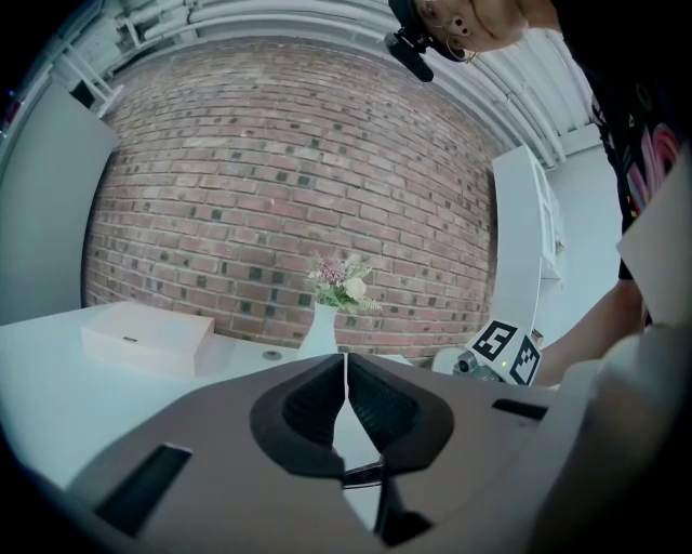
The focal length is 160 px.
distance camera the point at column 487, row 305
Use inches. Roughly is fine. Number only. 32
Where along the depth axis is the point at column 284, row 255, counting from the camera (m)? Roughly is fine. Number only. 0.53
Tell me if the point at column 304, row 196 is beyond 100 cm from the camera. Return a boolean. false
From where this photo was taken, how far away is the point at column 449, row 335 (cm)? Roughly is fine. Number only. 73
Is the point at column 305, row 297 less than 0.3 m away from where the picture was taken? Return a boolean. false
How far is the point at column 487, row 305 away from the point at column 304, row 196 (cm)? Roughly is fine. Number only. 114
